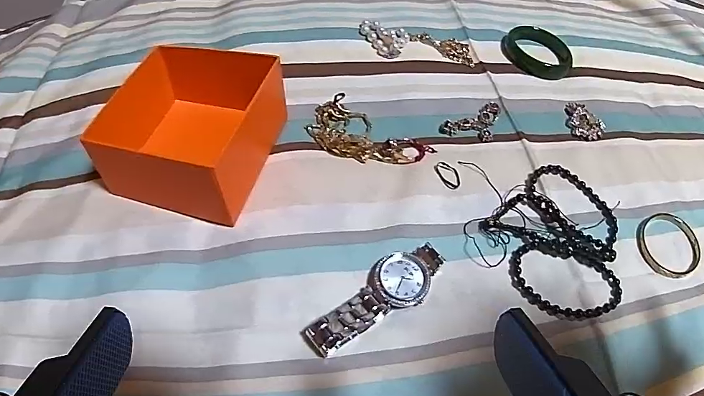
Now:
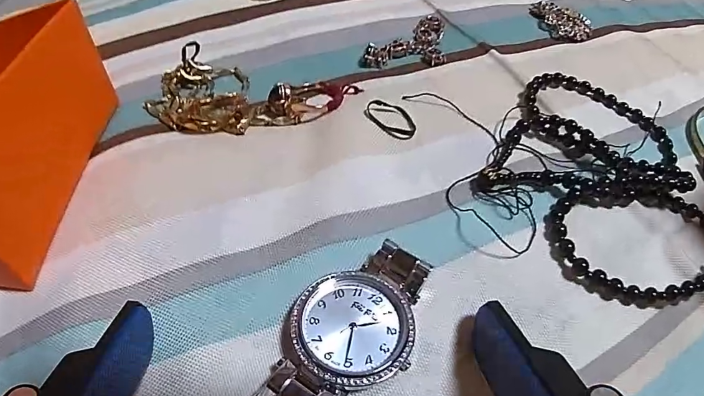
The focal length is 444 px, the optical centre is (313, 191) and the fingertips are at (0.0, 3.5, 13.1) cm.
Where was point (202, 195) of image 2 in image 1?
[337, 196]
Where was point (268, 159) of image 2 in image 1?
[375, 183]
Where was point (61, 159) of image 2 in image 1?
[258, 155]
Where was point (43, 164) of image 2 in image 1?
[251, 158]
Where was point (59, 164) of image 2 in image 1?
[257, 158]
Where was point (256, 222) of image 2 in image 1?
[364, 218]
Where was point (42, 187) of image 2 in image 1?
[249, 171]
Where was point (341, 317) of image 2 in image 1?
[398, 272]
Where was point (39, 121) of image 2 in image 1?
[255, 134]
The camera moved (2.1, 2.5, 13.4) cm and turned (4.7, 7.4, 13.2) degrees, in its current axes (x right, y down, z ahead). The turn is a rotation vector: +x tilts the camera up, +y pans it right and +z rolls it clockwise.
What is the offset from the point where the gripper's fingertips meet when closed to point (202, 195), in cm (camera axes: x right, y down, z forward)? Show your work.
In image 1: (337, 196)
Lens distortion: small
Corrected for the turn = (337, 196) rotated by (-4.7, -7.4, -13.2) degrees = (285, 233)
Disparity in x = 285 − 202 = 83 px
Pixels from centre = 285 − 313 = -28 px
Depth = (focal length × move right − pixels from centre × move ahead) ÷ disparity = (444 × 2.1 − (-28) × 13.4) ÷ 83 = (932.4 − (-375.2)) ÷ 83 = 1307.6 ÷ 83 = 15.8 cm
Right of the camera = (x − centre x) × depth ÷ focal length = (202 − 313) × 15.8 ÷ 444 = -4.0 cm
Down from the camera = (y − centre y) × depth ÷ focal length = (195 − 191) × 15.8 ÷ 444 = 0.1 cm
From the fingertips = (right, down, depth) − fingertips = (-4.0, 0.1, 15.8) − (0.0, 3.5, 13.1) = (-4.0, -3.4, 2.7) cm
Between the fingers? no
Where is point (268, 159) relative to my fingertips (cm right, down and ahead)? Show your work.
In image 1: (375, 183)
Lens distortion: small
Corrected for the turn = (375, 183) rotated by (-4.7, -7.4, -13.2) degrees = (318, 212)
Disparity in y = 212 − 159 = 53 px
Pixels from centre = 212 − 191 = 21 px
Depth = (focal length × move down − pixels from centre × move ahead) ÷ disparity = (444 × 2.5 − 21 × 13.4) ÷ 53 = (1110 − 281.4) ÷ 53 = 828.6 ÷ 53 = 15.6 cm
Right of the camera = (x − centre x) × depth ÷ focal length = (268 − 313) × 15.6 ÷ 444 = -1.6 cm
Down from the camera = (y − centre y) × depth ÷ focal length = (159 − 191) × 15.6 ÷ 444 = -1.1 cm
From the fingertips = (right, down, depth) − fingertips = (-1.6, -1.1, 15.6) − (0.0, 3.5, 13.1) = (-1.6, -4.6, 2.5) cm
Between the fingers? no
